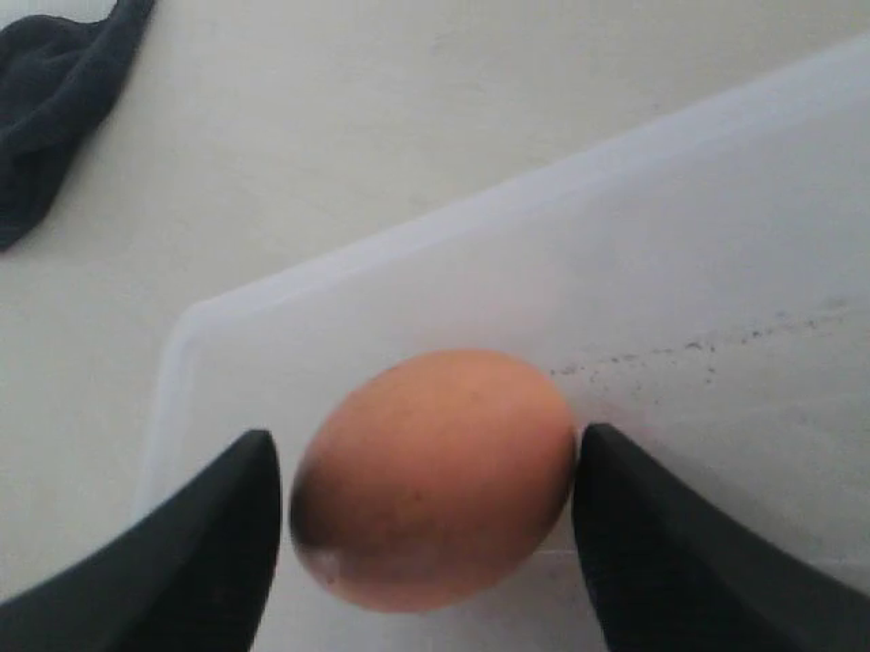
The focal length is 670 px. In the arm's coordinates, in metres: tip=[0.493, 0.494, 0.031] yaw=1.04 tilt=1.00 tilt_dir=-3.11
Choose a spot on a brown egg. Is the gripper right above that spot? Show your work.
Brown egg: pixel (432, 478)
Where the gripper would land: (429, 474)
Gap right in the picture ≈ 0.013 m
Gap up in the picture ≈ -0.004 m
Picture right, in the arm's axes = (cos(yaw), sin(yaw)) = (cos(1.04), sin(1.04)) = (0.506, 0.862)
Picture up, in the arm's axes = (-sin(yaw), cos(yaw)) = (-0.862, 0.506)
Move = gap right * picture right + gap up * picture up = 0.013 * (0.506, 0.862) + (-0.004) * (-0.862, 0.506) = (0.010, 0.009) m
Target = tip + move = (0.493, 0.494) + (0.010, 0.009) = (0.503, 0.503) m
Length of the move = sqrt(0.010^2 + 0.009^2) = 0.013 m
Lined up (within 0.02 m)? 0.013 < 0.02, so yes
